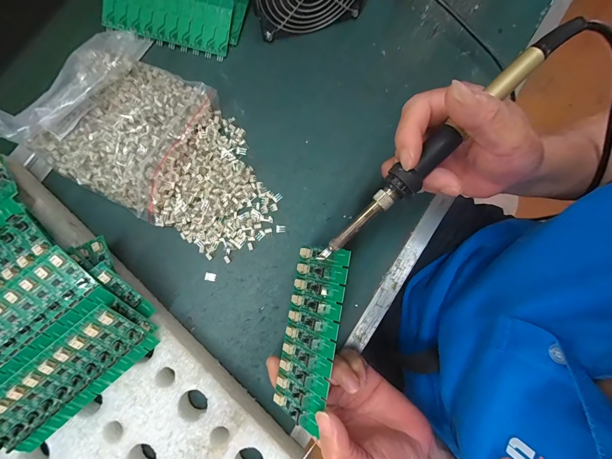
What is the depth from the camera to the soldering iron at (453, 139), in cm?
18.9
